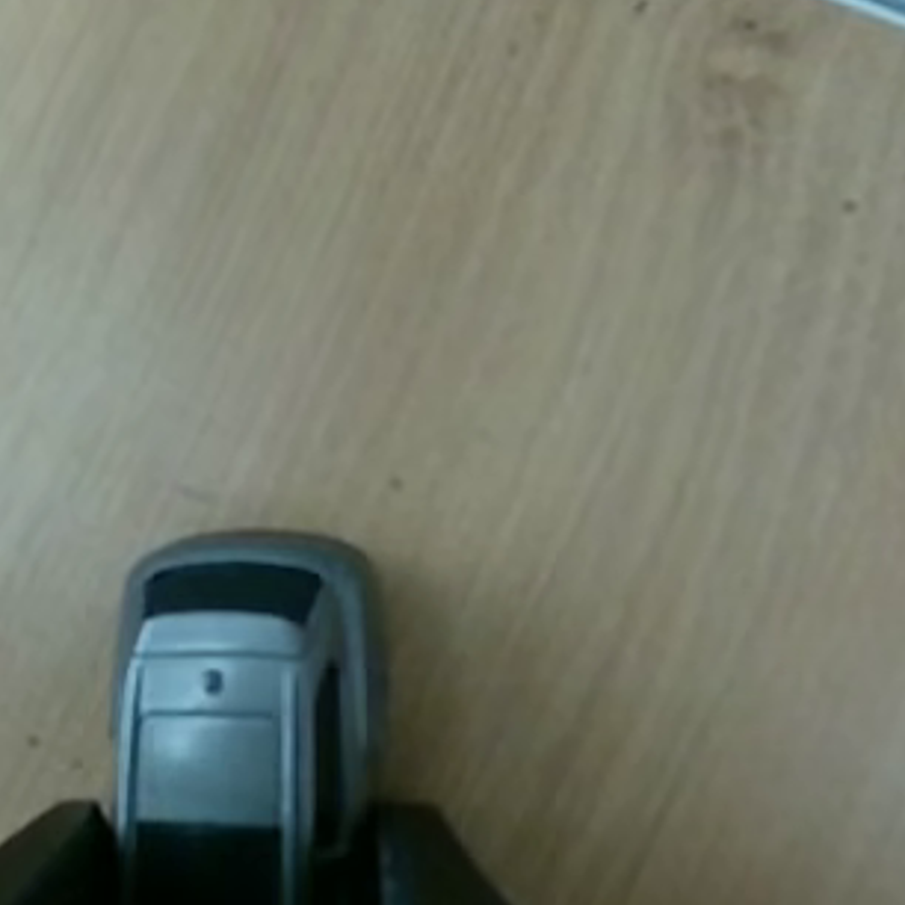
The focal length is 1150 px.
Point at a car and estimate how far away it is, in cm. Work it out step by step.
Position in the image: (252, 646)
Opposite edges: (123, 875), (356, 883)
Apparent size = sqrt((356 - 123)^2 + (883 - 875)^2) = 233 px
Actual size ≈ 2.1 cm
Depth = focal length * actual size / apparent size = 1150 * 2.1 / 233 = 10.4 cm
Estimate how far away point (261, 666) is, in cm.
10.1
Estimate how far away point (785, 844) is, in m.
0.110
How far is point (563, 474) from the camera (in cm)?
11.4
